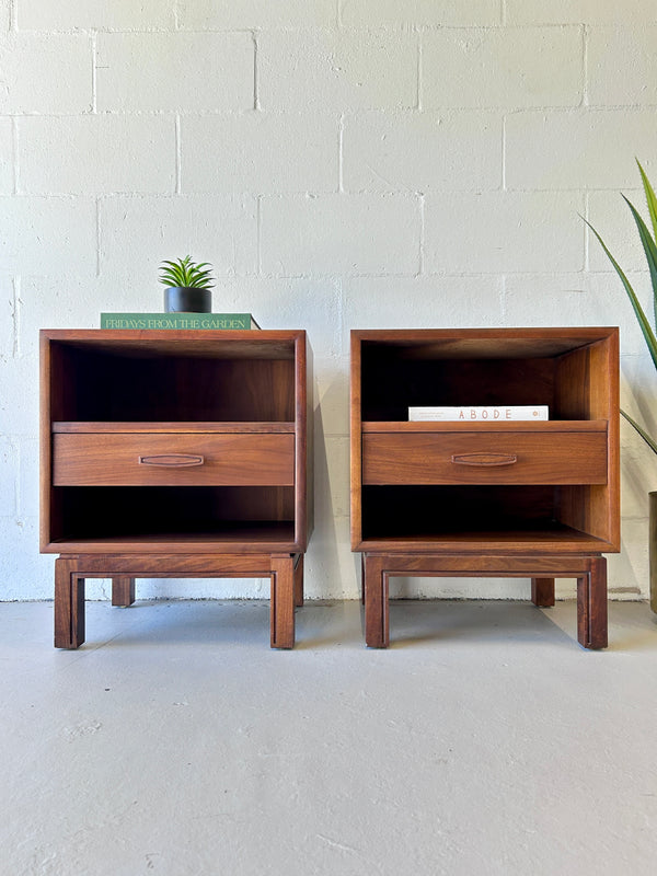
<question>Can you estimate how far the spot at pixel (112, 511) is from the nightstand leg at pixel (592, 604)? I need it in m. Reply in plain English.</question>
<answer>Approximately 1.0 meters.</answer>
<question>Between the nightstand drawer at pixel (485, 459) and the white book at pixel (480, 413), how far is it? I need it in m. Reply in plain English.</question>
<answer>Just about 0.1 meters.</answer>
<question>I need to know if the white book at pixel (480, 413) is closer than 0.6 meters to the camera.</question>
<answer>no</answer>
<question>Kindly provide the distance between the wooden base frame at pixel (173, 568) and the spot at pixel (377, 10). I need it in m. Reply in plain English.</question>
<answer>Roughly 1.3 meters in a straight line.</answer>
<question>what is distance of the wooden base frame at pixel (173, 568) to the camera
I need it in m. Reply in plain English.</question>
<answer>Its depth is about 1.4 meters.</answer>
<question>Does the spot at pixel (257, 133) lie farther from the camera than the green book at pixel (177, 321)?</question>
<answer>yes</answer>
